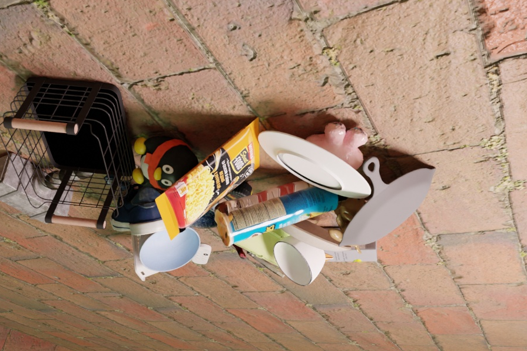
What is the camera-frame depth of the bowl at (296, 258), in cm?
118.9
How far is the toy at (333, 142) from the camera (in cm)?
89.2
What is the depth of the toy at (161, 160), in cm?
96.1
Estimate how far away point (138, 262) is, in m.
1.351
